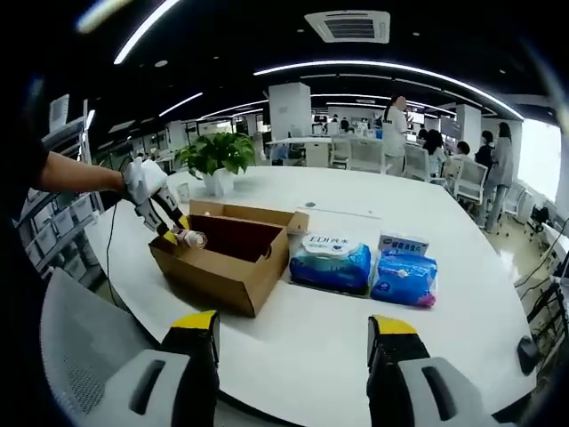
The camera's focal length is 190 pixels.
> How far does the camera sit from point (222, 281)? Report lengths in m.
Close to 0.263 metres.
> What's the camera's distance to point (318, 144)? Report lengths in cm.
Maybe 306.3 centimetres.
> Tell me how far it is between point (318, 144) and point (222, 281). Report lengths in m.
My estimate is 3.256 metres.
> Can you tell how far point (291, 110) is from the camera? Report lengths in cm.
Estimated at 475.5 centimetres.
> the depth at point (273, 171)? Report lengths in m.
It's about 1.146 metres away.
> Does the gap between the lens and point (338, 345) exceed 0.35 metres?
No.
